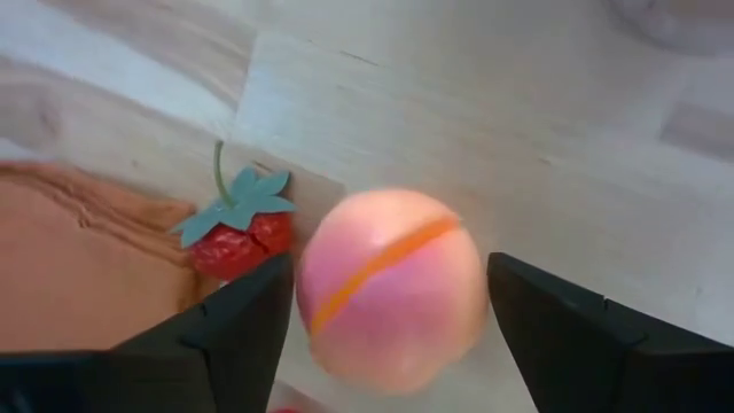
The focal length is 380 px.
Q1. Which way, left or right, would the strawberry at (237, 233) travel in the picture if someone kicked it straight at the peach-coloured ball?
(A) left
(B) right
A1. B

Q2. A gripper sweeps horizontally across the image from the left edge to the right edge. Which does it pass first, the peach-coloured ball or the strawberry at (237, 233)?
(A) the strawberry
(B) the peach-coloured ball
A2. A

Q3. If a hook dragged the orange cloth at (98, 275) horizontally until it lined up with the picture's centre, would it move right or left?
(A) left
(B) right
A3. B

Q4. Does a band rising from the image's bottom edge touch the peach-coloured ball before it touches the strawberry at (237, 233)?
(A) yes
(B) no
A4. A

